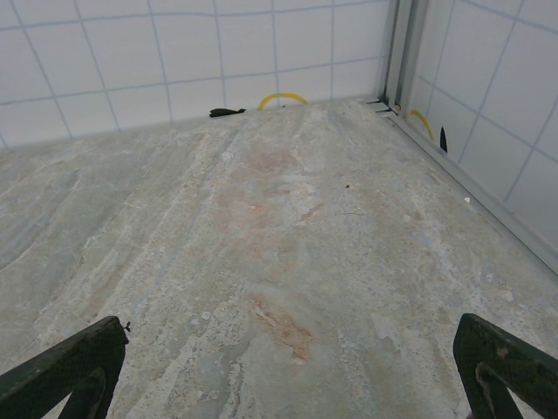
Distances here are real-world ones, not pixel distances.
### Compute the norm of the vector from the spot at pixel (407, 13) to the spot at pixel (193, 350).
445 mm.

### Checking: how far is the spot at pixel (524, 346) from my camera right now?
71 mm.

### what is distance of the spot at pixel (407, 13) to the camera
419 mm.

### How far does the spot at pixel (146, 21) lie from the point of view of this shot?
386 mm.

